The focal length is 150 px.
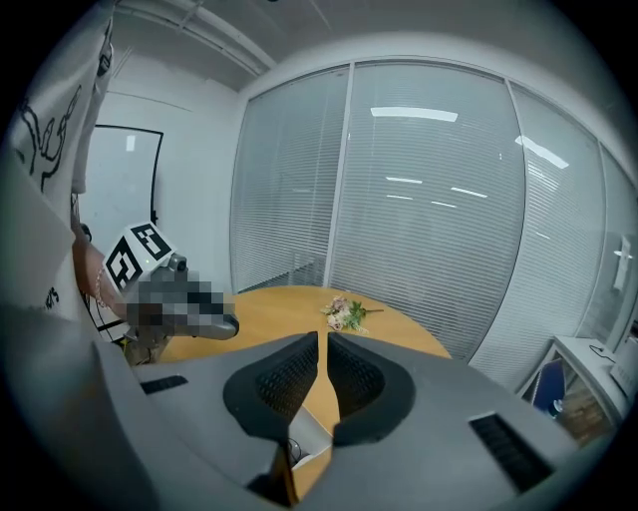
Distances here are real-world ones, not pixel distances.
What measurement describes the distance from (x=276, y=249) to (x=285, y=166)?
66.3 cm

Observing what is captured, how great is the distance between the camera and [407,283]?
794 mm

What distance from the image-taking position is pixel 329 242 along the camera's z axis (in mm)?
963

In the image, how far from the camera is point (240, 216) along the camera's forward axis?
4.408 ft

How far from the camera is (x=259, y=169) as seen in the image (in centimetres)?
117.2

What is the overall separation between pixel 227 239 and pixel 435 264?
6.069 feet

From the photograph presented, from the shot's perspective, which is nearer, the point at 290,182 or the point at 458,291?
the point at 458,291

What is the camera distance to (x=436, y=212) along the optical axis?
0.68 metres

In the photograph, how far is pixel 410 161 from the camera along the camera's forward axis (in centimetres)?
69.8

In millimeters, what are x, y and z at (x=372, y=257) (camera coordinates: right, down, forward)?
(311, 12, 872)

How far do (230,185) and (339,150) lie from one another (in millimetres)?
1244

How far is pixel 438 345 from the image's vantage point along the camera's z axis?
1.560 feet

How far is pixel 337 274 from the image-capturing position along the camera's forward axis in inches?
38.84

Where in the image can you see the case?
(311,432)

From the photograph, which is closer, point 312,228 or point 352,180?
point 352,180

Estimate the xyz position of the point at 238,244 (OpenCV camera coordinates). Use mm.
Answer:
(-822, -121, 1406)

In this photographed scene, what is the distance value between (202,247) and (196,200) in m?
0.47

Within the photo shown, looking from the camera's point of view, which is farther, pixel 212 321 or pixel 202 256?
pixel 202 256
